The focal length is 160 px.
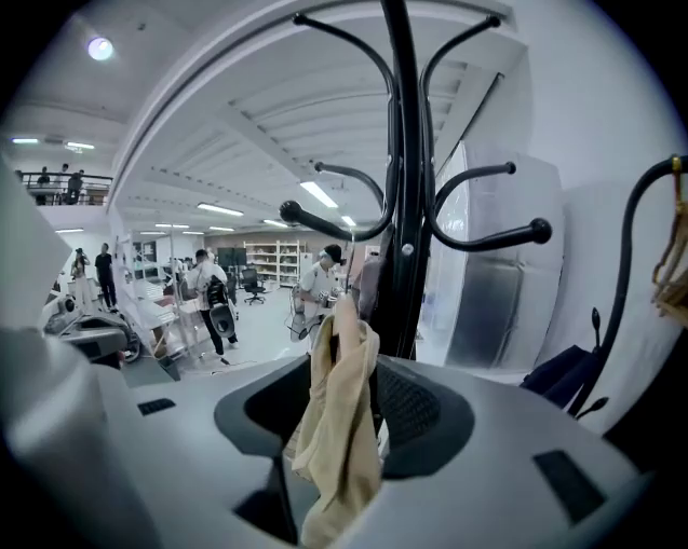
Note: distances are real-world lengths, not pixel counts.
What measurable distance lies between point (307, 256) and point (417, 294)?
16.398 ft

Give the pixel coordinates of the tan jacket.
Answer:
(337, 429)

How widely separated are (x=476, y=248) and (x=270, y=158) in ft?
7.043

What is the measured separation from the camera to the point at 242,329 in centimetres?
286.6

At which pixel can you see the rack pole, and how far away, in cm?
[408, 213], 15.1 cm

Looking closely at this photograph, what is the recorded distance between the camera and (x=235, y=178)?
229.2 cm

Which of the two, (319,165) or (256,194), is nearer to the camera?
(319,165)

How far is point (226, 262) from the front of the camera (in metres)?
4.549

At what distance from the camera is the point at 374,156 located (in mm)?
1825

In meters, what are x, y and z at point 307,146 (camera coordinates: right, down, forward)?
(-0.434, -1.529, 1.621)

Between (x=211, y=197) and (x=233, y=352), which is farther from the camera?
(x=211, y=197)

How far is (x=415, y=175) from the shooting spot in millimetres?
141

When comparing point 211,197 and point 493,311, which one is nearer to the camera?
point 493,311

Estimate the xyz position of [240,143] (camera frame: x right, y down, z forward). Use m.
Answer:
(-1.213, -1.537, 1.413)

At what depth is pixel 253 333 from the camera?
108.51 inches

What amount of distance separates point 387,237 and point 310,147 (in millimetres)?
2145

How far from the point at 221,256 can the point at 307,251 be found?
2807 mm

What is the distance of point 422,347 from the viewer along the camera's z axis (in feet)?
1.755

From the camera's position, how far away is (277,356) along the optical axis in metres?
2.215
